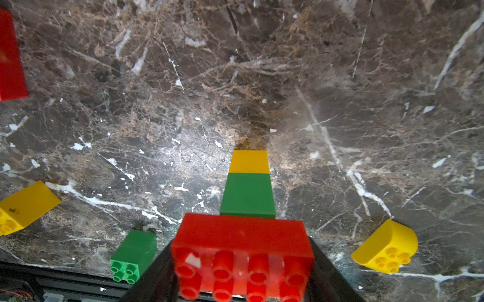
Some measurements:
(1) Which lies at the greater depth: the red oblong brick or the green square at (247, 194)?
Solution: The green square.
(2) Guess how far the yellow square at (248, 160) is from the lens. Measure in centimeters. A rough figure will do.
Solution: 14 centimetres.
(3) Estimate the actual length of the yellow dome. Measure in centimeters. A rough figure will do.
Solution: 6 centimetres.
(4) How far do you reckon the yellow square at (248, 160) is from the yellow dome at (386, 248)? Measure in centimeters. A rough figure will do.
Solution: 17 centimetres.
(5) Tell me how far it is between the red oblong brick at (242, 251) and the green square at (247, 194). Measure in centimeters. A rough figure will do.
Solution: 4 centimetres.
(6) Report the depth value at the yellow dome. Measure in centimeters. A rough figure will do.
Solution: 18 centimetres.
